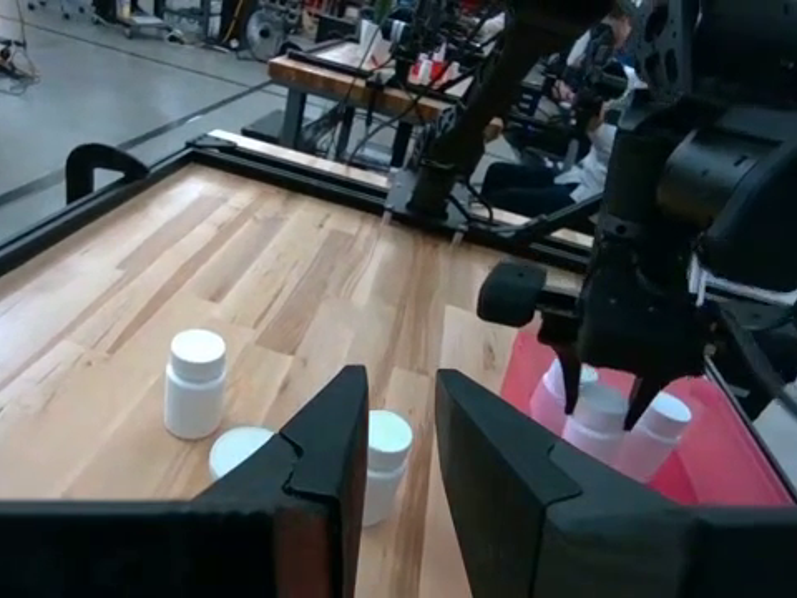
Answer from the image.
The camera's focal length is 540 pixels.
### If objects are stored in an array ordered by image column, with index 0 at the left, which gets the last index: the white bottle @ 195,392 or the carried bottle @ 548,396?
the carried bottle

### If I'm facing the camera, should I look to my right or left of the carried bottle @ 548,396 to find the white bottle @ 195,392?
right

